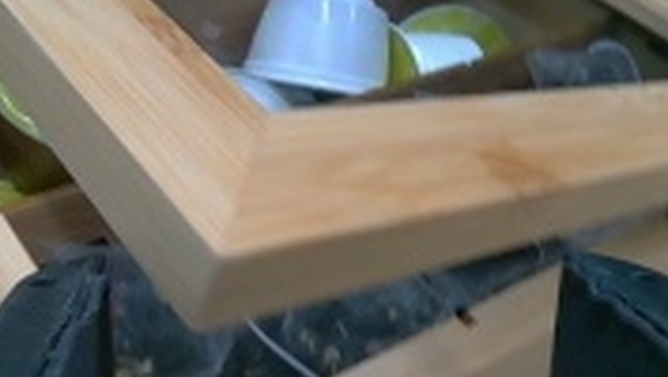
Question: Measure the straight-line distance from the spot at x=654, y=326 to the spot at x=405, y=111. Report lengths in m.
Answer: 0.060

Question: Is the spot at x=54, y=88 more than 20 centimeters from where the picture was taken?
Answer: No.

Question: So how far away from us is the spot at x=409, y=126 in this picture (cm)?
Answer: 12.7

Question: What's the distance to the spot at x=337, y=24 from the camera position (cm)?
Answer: 24.8

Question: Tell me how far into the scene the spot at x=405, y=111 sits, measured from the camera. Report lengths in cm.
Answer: 13.3

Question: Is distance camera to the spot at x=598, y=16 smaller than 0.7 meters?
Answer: Yes.

